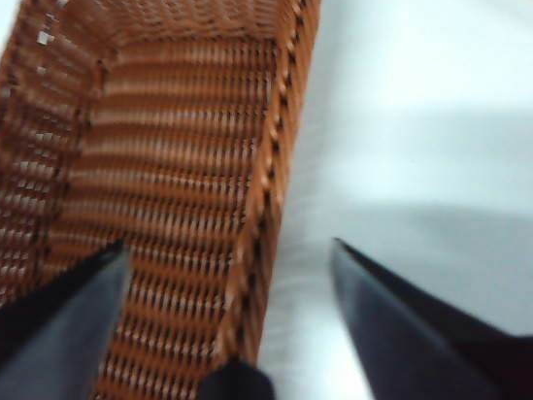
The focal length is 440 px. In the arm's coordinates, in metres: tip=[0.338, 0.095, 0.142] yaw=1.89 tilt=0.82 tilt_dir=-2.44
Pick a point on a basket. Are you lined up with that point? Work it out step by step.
Basket: at (137, 123)
Going straight down, the gripper lands at: (313, 301)
Error right in the image ≈ -0.105 m
Error up in the image ≈ 0.112 m
Image right, in the arm's axes = (cos(yaw), sin(yaw)) = (cos(1.89), sin(1.89)) = (-0.314, 0.949)
Image up, in the arm's axes = (-sin(yaw), cos(yaw)) = (-0.949, -0.314)
Move = error right · image right + error up · image up = -0.105 · (-0.314, 0.949) + 0.112 · (-0.949, -0.314) = (-0.073, -0.135) m
New position = tip + move = (0.338, 0.095) + (-0.073, -0.135) = (0.265, -0.040) m
Distance to move = √((-0.073)² + (-0.135)²) = 0.153 m
Lined up (within 0.02 m)? 0.153 ≥ 0.02, so no
